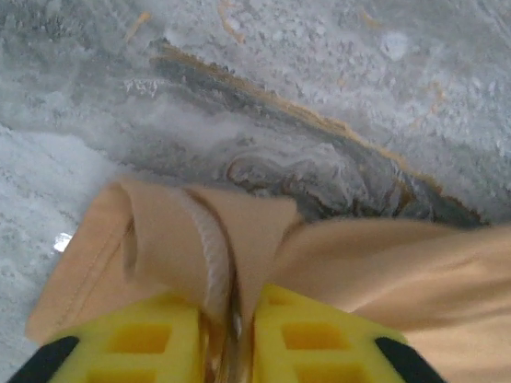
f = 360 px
1. The cloth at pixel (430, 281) closer than 0.2 m to the fingertips? Return a boolean.
True
